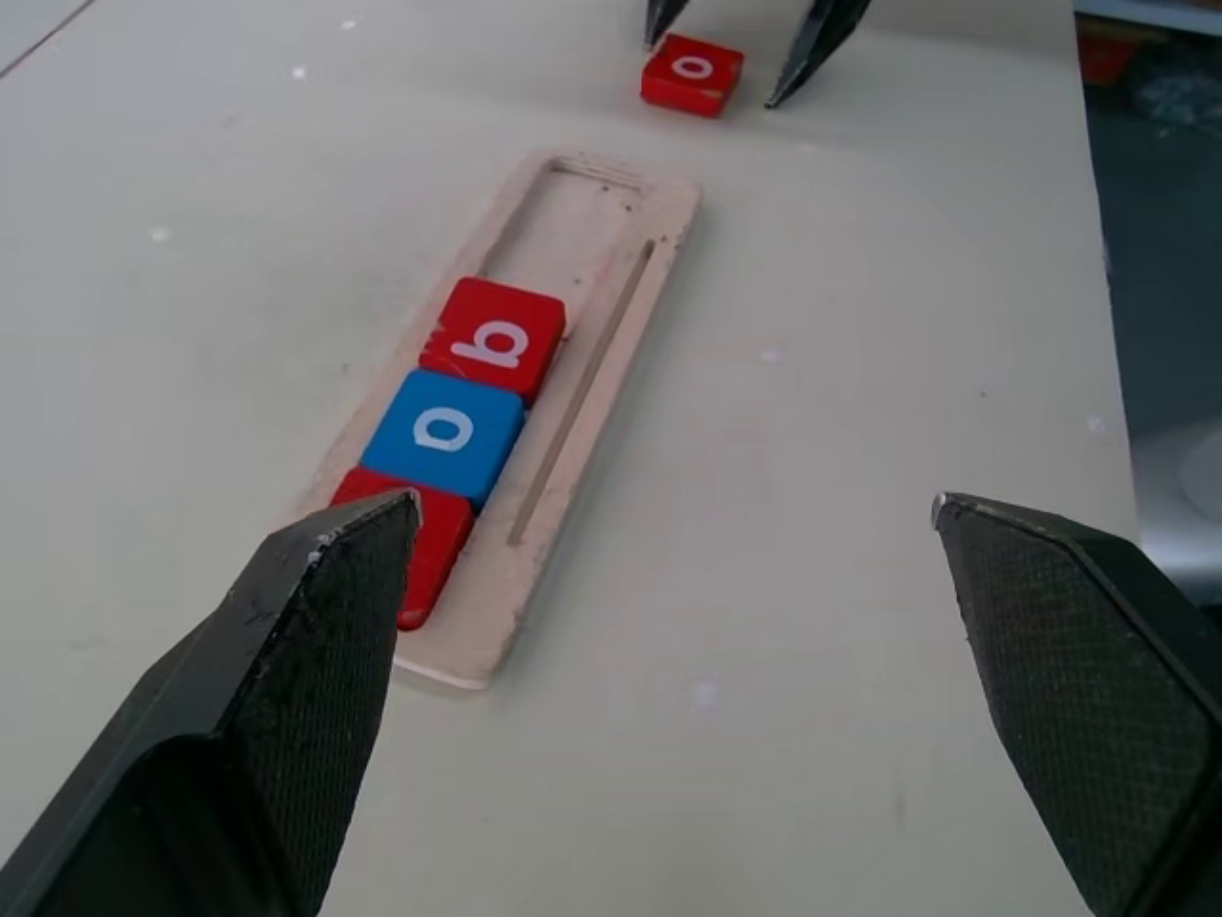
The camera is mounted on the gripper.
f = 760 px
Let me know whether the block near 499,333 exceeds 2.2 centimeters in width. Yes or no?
yes

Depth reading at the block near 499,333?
20.3 centimeters

